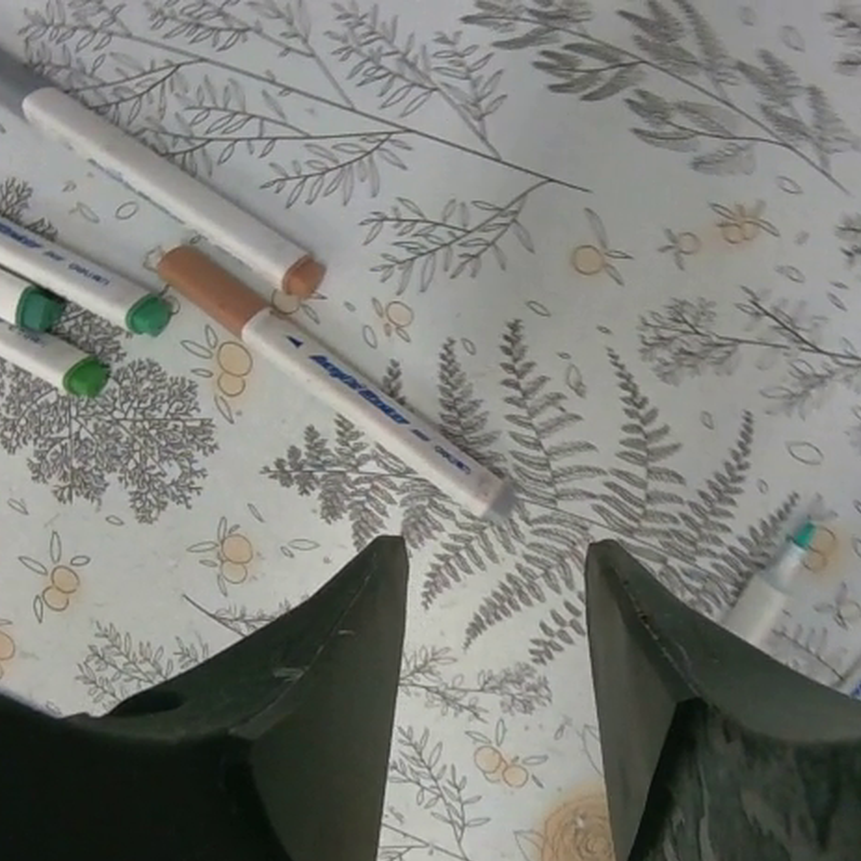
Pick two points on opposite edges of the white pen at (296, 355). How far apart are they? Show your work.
Physical size ≈ 12.4 cm
Edge pixels: (164, 255), (508, 515)
Size in pixels = √((508 − 164)² + (515 − 255)²) = 431 px
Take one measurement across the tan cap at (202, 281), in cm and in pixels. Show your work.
Physical size ≈ 3.1 cm
Edge pixels: (165, 254), (251, 317)
Size in pixels = √((251 − 165)² + (317 − 254)²) = 107 px
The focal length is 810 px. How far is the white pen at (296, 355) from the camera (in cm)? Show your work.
Distance from the camera = focal length × physical size / size in pixels = 810 × 12.4 / 431 = 23.3 cm
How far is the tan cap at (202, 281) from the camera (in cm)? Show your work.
Distance from the camera = focal length × physical size / size in pixels = 810 × 3.1 / 107 = 23.5 cm
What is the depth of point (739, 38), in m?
0.21
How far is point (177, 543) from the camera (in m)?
0.26
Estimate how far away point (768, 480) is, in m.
0.23
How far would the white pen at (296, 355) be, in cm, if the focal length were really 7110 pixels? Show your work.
Distance from the camera = focal length × physical size / size in pixels = 7110 × 12.4 / 431 = 204.6 cm
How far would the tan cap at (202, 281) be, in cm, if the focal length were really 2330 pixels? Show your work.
Distance from the camera = focal length × physical size / size in pixels = 2330 × 3.1 / 107 = 67.5 cm
